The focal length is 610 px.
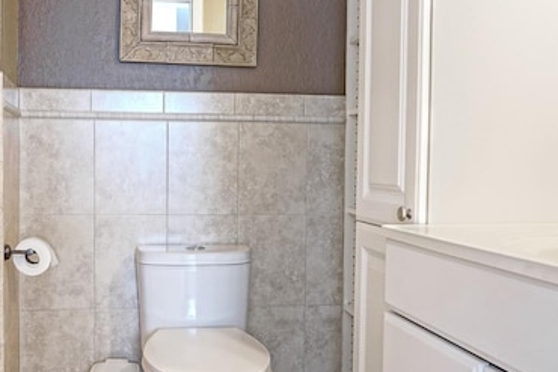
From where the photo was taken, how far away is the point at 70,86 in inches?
82.3

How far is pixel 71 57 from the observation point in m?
2.09

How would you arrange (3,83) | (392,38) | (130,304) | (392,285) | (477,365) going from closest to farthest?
(477,365) → (392,285) → (392,38) → (3,83) → (130,304)

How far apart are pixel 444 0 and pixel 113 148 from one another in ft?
4.04

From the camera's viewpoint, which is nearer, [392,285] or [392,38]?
[392,285]

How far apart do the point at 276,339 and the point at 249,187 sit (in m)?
0.58

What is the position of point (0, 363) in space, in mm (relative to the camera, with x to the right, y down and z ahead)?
(-846, 542, 1773)

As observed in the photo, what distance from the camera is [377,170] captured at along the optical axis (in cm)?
160

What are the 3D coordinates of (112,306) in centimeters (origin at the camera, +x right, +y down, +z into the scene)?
(-60, 43, 214)

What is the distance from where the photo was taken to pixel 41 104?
2.05 metres

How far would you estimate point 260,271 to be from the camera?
2.26 metres

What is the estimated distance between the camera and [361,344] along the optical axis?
1.66 meters

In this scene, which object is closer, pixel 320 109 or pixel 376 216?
pixel 376 216

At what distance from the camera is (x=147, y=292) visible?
6.53ft

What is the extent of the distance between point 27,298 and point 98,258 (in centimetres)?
28

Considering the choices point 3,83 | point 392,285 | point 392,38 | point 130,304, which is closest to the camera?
point 392,285

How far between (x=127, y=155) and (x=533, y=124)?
131cm

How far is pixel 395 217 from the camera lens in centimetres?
147

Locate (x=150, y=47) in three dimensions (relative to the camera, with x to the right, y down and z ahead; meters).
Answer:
(-0.46, -0.49, 2.14)

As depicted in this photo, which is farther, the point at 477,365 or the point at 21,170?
the point at 21,170

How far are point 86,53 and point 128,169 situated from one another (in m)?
0.44

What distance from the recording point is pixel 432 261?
1.10 m

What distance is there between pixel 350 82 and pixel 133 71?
774mm
